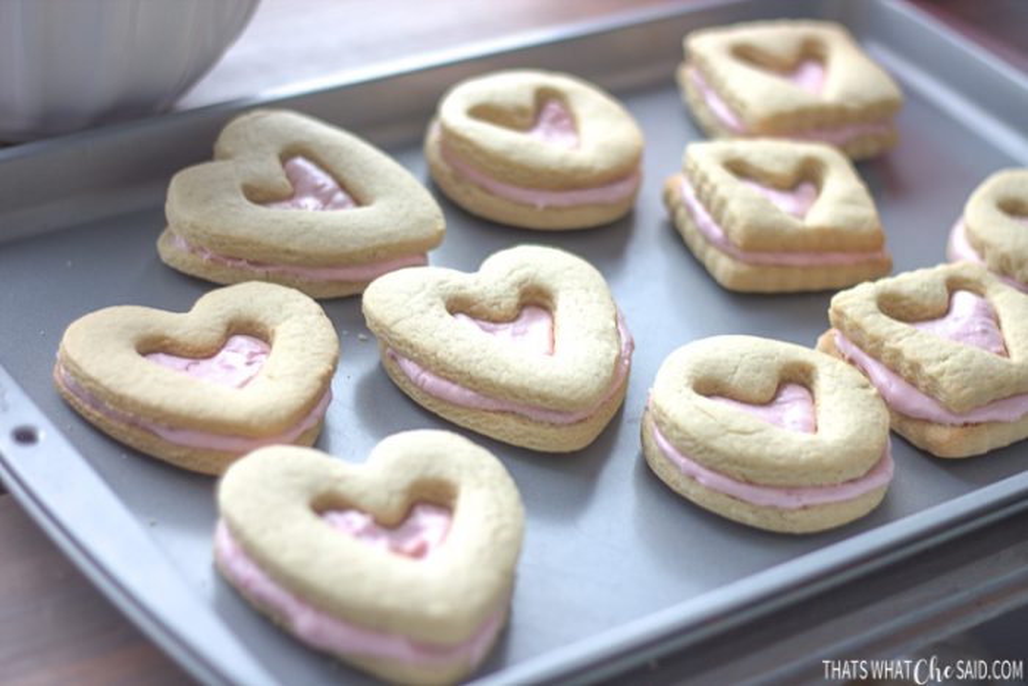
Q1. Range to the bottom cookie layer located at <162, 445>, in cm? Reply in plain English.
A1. The camera sees the bottom cookie layer located at <162, 445> at a depth of 50.5 centimeters.

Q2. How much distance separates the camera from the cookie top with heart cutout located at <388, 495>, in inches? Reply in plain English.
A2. The cookie top with heart cutout located at <388, 495> lies at roughly 18.9 inches from the camera.

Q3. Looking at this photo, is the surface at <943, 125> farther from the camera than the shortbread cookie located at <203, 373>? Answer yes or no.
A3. yes

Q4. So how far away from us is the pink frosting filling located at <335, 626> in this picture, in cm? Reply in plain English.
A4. Relative to the camera, the pink frosting filling located at <335, 626> sits at a depth of 45.9 centimeters.

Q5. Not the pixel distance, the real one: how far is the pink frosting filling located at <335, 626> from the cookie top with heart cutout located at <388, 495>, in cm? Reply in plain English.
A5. The distance from the pink frosting filling located at <335, 626> to the cookie top with heart cutout located at <388, 495> is 3.6 centimeters.

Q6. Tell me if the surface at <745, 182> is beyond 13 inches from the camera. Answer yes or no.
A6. yes

